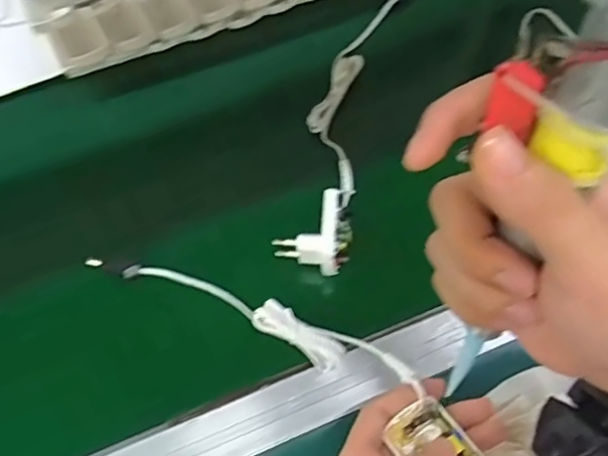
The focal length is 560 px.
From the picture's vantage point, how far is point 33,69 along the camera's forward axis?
1.797ft

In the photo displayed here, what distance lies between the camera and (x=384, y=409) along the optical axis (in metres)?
0.330

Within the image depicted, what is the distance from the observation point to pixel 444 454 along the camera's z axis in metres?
0.292

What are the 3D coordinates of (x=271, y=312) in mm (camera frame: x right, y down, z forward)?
(-24, 62, 404)

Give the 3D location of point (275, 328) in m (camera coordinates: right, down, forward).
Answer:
(-0.020, 0.072, 0.395)

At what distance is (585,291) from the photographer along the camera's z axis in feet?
0.582

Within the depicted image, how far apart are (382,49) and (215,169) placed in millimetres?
226

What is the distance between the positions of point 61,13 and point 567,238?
471 mm

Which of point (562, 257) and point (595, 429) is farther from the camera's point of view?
point (595, 429)

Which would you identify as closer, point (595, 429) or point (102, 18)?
point (595, 429)

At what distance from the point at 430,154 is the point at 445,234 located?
0.106 feet

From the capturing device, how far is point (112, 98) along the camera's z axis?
1.811ft

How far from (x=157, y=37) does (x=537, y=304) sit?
1.444 feet

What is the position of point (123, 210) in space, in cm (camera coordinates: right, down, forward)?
(-16.8, -1.5, 53.1)

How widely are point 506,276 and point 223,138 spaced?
384 millimetres

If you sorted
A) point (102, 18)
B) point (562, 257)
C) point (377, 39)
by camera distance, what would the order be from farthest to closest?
1. point (377, 39)
2. point (102, 18)
3. point (562, 257)

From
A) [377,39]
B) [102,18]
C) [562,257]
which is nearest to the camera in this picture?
[562,257]

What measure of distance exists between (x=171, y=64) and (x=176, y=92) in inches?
1.07

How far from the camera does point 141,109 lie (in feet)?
1.804

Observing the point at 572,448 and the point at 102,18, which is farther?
the point at 102,18

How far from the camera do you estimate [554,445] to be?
0.255 metres

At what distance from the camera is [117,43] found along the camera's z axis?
0.520m

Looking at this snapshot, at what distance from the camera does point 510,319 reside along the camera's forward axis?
0.210 meters
